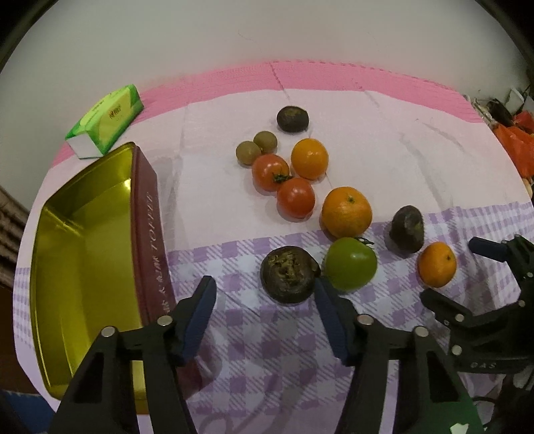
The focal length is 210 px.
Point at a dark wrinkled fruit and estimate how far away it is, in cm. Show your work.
Location: (287, 273)
Endpoints: (278, 302), (298, 247)
Apparent span = sqrt((298 - 278)^2 + (302 - 247)^2) = 59 px
Real span ≈ 3.9 cm
Distance from the camera = focal length * real span / apparent span = 210 * 3.9 / 59 = 13.9 cm
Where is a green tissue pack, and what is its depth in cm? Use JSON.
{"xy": [106, 120], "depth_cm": 21.9}
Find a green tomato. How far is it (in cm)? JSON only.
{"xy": [350, 263], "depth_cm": 12.1}
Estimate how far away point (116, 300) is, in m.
0.14
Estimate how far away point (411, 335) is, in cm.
6.2
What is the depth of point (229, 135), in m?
0.22
